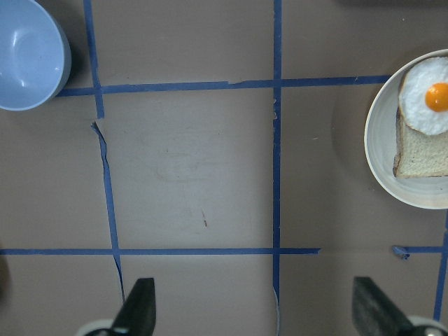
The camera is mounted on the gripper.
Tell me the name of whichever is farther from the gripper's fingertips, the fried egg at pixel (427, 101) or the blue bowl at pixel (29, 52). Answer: The blue bowl
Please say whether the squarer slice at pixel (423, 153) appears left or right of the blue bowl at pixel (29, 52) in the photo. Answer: Right
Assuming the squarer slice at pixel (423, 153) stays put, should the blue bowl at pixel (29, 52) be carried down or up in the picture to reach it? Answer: Down
